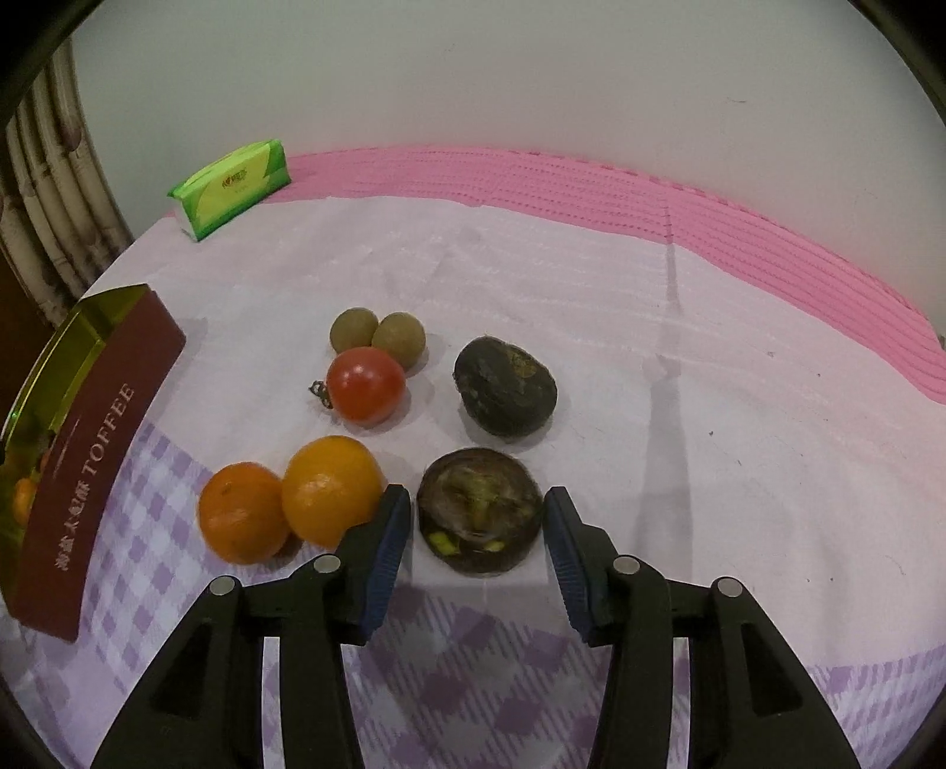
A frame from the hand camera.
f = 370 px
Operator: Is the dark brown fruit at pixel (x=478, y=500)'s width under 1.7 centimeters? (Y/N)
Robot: N
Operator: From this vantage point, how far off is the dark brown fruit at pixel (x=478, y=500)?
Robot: 10.1 centimeters
